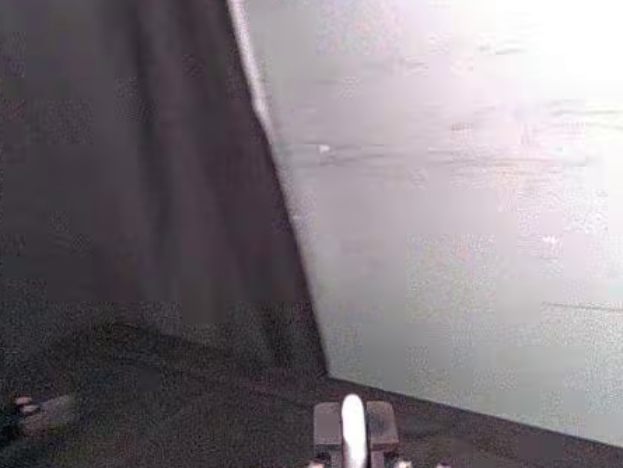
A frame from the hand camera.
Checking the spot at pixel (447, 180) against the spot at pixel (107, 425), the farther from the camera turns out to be the spot at pixel (447, 180).
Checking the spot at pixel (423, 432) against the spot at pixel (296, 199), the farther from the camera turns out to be the spot at pixel (296, 199).
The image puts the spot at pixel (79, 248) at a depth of 31.7 inches.
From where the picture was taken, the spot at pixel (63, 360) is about 29.5 inches away.
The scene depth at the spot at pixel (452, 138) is 27.9 inches.
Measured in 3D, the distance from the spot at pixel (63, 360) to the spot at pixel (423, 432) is 20.2 inches.
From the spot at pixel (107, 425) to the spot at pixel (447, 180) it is 19.9 inches.
